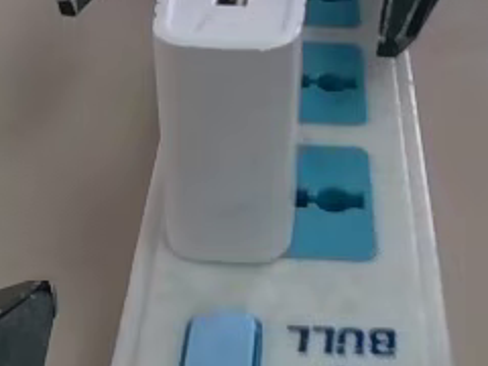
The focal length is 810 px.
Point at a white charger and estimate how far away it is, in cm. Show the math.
Pixel: (230, 5)
Opposite edges: (159, 98), (297, 98)
Size in the image = 297 - 159 = 138 px
Actual size ≈ 2.0 cm
Depth = focal length · actual size / size in the image = 810 · 2.0 / 138 = 11.7 cm
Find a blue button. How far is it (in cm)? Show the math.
Pixel: (222, 344)
Opposite edges: (181, 362), (259, 362)
Size in the image = 259 - 181 = 78 px
Actual size ≈ 1.2 cm
Depth = focal length · actual size / size in the image = 810 · 1.2 / 78 = 12.5 cm
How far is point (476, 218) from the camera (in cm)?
20.1
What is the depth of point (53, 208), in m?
0.197
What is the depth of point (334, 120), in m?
0.169
